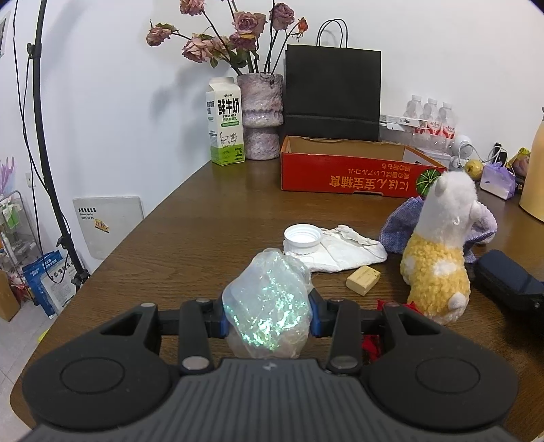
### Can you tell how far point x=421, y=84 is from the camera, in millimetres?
613mm or so.

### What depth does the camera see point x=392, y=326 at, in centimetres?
Roughly 7.8cm.

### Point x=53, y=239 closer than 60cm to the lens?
No.

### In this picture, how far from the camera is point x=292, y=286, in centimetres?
Looks like 12.1cm.

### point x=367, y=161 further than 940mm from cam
No.

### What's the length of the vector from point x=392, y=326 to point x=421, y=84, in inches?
I'd say 33.3in.

